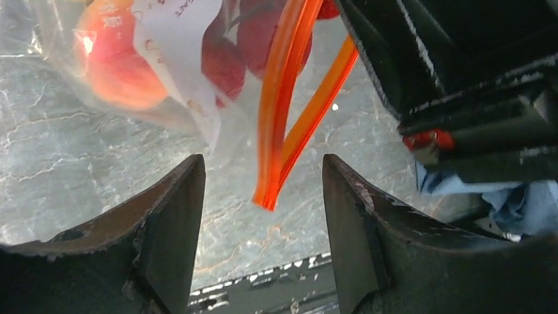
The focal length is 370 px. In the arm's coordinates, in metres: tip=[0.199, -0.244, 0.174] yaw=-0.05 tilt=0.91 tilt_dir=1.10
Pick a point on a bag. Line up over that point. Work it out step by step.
Bag: at (173, 4)
Where the gripper would land: (169, 128)
Offset right in the image ~ -0.032 m
Offset up in the image ~ 0.062 m
Image right, in the arm's axes = (cos(yaw), sin(yaw)) = (cos(-0.05), sin(-0.05)) = (0.999, -0.050)
Image up, in the arm's axes = (-sin(yaw), cos(yaw)) = (0.050, 0.999)
Move = offset right * image right + offset up * image up = -0.032 * (0.999, -0.050) + 0.062 * (0.050, 0.999) = (-0.029, 0.064) m
Target = tip + move = (0.199, -0.244) + (-0.029, 0.064) = (0.170, -0.180) m
Distance to move = sqrt((-0.029)**2 + 0.064**2) = 0.070 m
Lined up before moving (within 0.02 m)? 0.070 >= 0.02, so no
